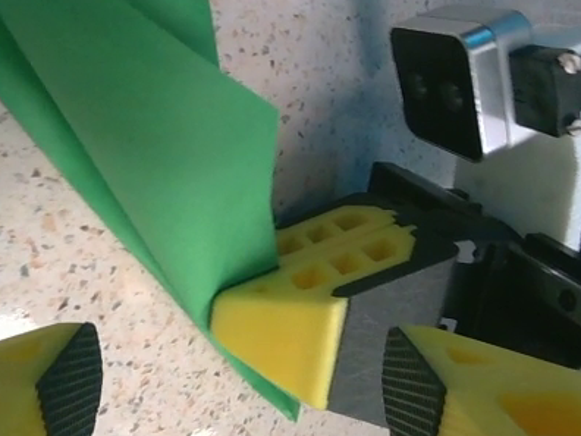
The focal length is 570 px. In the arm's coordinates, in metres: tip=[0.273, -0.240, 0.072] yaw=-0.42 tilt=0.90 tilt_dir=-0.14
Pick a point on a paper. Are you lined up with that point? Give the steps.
Paper: at (85, 41)
Spot straight below the gripper: (36, 247)
Offset right in the image ~ 0.010 m
Offset up in the image ~ 0.047 m
Image right, in the arm's axes = (cos(yaw), sin(yaw)) = (cos(-0.42), sin(-0.42)) = (0.913, -0.408)
Image up, in the arm's axes = (-sin(yaw), cos(yaw)) = (0.408, 0.913)
Move = offset right * image right + offset up * image up = 0.010 * (0.913, -0.408) + 0.047 * (0.408, 0.913) = (0.028, 0.039) m
Goal = tip + move = (0.273, -0.240) + (0.028, 0.039) = (0.301, -0.201) m
Distance to move = sqrt(0.028**2 + 0.039**2) = 0.048 m
Lined up (within 0.02 m)? 0.048 >= 0.02, so no
